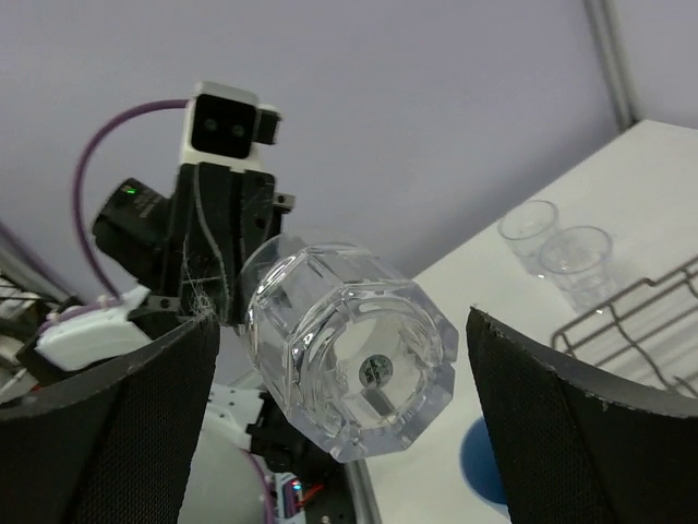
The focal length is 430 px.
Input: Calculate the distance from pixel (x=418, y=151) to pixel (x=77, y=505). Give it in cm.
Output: 75.0 cm or so.
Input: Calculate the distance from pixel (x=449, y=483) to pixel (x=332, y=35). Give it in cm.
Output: 64.2 cm or so.
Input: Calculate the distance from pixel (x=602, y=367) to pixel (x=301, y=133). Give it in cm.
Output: 54.6 cm or so.
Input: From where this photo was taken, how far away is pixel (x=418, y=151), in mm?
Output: It's 761 mm away.
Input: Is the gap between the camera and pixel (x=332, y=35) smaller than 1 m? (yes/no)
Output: Yes.
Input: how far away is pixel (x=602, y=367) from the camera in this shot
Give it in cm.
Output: I'd estimate 49.2 cm.
